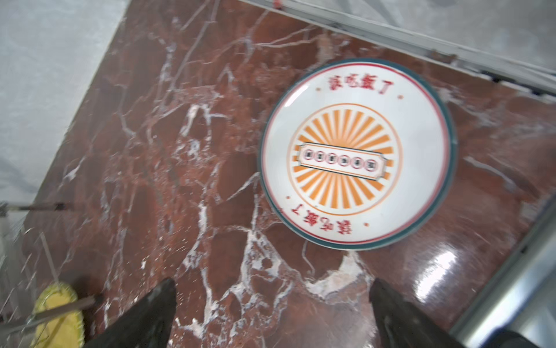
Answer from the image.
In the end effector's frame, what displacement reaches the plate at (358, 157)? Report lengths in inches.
3.6 inches right, 0.5 inches up, 4.9 inches forward
